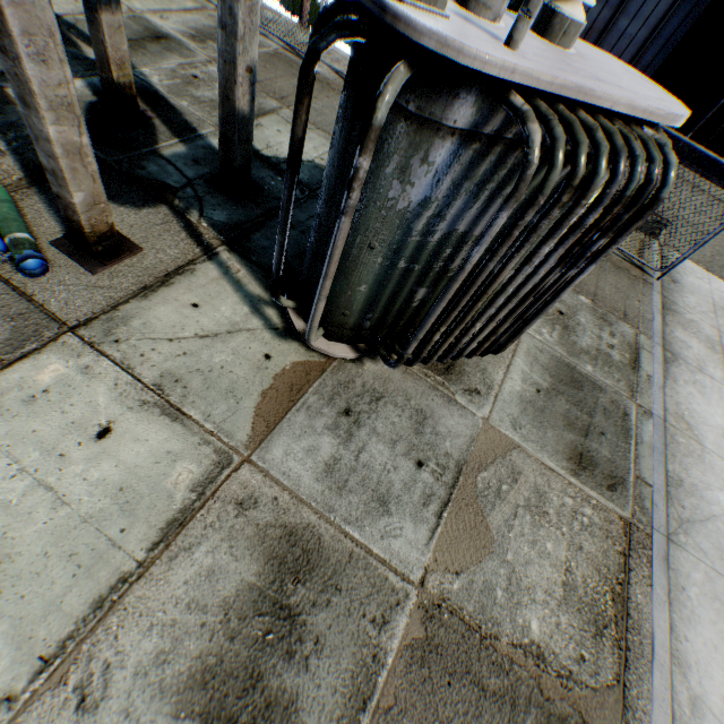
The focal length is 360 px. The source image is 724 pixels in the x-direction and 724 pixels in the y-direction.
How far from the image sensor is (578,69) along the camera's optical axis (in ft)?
8.00

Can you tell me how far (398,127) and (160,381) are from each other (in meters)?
2.96

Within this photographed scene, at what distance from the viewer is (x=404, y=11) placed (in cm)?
183

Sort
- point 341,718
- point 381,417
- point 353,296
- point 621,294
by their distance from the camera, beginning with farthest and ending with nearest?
1. point 621,294
2. point 381,417
3. point 353,296
4. point 341,718

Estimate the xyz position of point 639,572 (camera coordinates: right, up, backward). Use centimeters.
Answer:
(295, -224, -385)

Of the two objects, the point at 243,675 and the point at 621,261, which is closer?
the point at 243,675

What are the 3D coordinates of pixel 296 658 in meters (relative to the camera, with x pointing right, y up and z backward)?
(-0.47, -2.15, -2.62)

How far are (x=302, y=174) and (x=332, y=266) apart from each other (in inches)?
161

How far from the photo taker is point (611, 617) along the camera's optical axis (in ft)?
11.5

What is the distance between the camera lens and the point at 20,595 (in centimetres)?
238

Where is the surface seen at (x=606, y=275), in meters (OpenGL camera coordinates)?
(5.01, 1.77, -7.40)

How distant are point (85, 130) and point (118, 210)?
1.48 meters

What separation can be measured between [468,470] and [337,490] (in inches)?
58.5

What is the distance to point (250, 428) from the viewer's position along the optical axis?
345 cm

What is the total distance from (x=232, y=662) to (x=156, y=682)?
46 cm

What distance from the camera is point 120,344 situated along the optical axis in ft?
11.6

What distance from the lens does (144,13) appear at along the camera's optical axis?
25.2 feet

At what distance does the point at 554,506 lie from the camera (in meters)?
3.99

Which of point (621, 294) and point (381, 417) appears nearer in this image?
point (381, 417)

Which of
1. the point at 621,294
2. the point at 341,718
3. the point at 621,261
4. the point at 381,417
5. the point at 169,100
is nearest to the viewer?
the point at 341,718

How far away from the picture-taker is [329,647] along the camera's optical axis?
2.71 metres

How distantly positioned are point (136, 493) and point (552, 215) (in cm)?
373

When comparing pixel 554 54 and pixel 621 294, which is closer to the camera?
pixel 554 54
